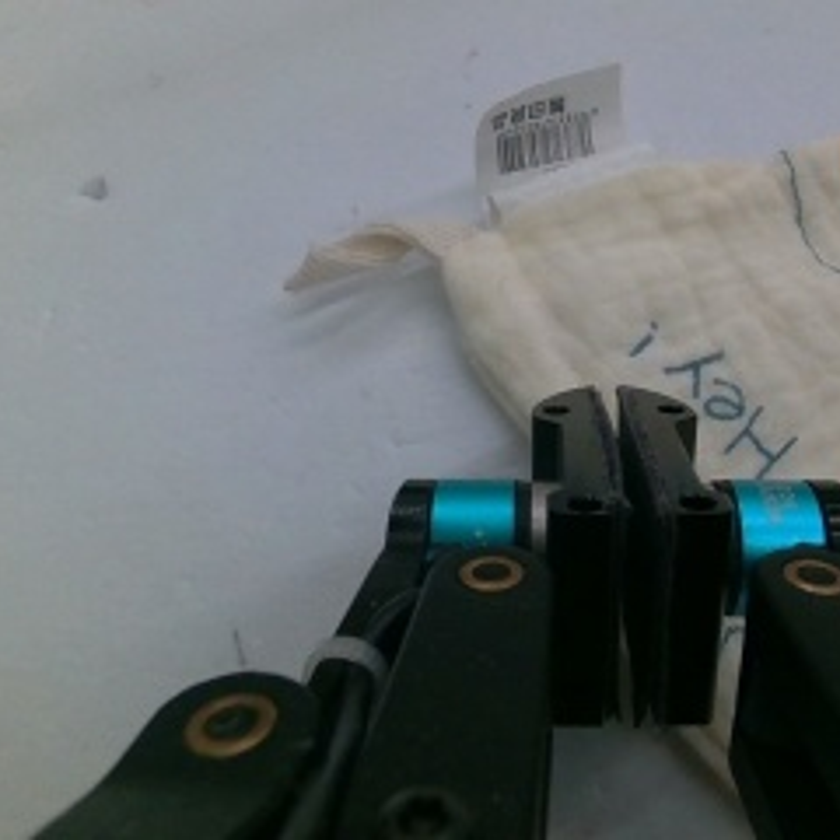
Guess how far the white barcode tag located at column 551, row 127 is from the lens. A rough figure will do. Answer: Roughly 15 cm.
For the white barcode tag located at column 551, row 127, is its width over 3 cm? (yes/no) Answer: no
